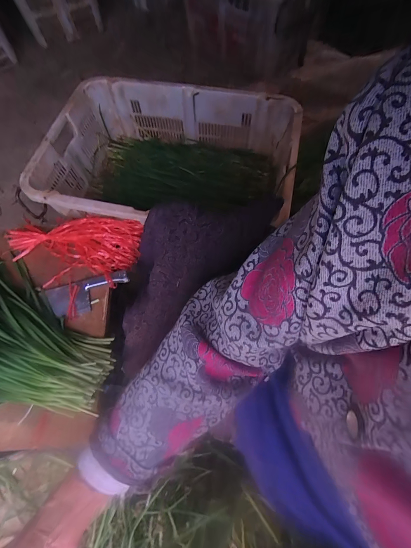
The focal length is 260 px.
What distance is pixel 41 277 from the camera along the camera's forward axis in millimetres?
650

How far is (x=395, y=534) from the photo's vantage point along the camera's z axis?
7.14 inches

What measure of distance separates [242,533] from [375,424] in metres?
0.543

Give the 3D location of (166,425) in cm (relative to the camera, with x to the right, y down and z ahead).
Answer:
(-4.2, 16.2, 28.3)

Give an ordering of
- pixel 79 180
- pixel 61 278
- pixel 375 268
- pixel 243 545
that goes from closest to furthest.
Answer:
pixel 375 268
pixel 243 545
pixel 61 278
pixel 79 180

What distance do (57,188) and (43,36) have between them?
156.6 centimetres

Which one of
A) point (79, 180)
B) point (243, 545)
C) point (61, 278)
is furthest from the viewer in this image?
point (79, 180)

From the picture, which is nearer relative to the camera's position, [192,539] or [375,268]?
[375,268]

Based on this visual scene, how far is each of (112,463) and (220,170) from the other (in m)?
0.820

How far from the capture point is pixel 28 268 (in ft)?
2.185

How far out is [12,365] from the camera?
1.653ft

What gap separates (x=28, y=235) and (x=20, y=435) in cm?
44.9

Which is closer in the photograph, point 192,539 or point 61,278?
point 192,539

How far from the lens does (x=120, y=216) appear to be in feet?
2.116

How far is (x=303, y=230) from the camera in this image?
19.5cm

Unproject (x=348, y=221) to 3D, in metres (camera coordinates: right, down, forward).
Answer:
(0.077, -0.028, 0.142)

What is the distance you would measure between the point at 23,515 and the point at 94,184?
3.249 ft

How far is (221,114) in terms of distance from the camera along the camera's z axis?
0.856 m

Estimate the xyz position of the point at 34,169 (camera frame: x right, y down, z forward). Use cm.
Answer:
(-45.8, -27.9, 70.4)

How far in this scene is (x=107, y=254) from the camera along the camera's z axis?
65.8cm

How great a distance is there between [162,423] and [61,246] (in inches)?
22.16

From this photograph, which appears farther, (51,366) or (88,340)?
(88,340)

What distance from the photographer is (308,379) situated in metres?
0.237
